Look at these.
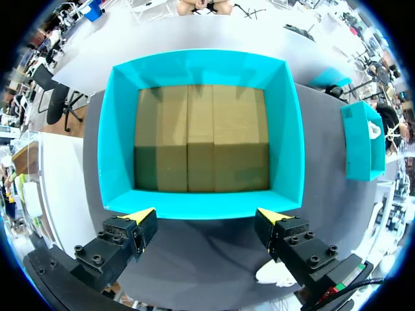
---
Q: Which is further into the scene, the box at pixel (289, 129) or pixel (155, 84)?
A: Pixel (155, 84)
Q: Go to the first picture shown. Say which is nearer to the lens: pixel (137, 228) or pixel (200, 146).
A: Pixel (137, 228)
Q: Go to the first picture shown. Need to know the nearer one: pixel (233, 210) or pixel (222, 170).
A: Pixel (233, 210)
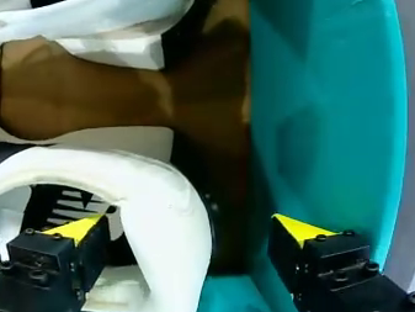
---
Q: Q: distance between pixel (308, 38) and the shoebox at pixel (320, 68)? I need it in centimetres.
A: About 1.8 cm
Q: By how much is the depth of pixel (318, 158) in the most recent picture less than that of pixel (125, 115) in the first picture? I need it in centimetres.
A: 16.9 cm
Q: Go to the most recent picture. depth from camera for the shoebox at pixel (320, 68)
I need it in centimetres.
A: About 10.3 cm
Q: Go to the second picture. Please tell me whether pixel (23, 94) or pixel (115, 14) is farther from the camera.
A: Pixel (23, 94)
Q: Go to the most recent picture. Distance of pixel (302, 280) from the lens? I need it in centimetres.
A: About 7.9 cm
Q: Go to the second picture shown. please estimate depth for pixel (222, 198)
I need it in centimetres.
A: About 19.9 cm
